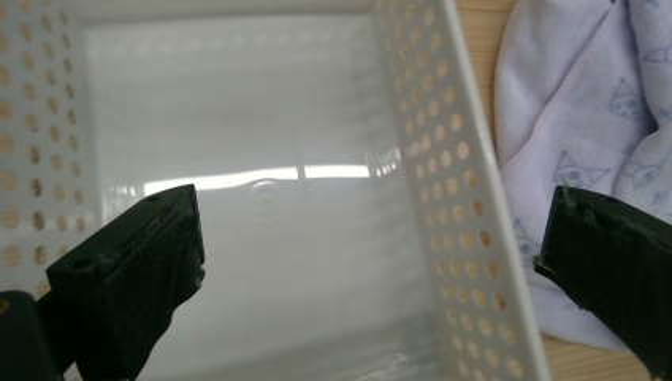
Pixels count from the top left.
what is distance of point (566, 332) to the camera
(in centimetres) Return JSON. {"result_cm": 22.8}
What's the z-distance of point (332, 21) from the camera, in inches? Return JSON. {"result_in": 9.6}
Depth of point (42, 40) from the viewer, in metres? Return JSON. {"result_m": 0.179}
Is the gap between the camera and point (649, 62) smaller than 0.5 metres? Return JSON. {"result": true}
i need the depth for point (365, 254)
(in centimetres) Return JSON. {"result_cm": 22.1}
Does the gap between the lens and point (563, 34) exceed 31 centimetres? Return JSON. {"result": false}
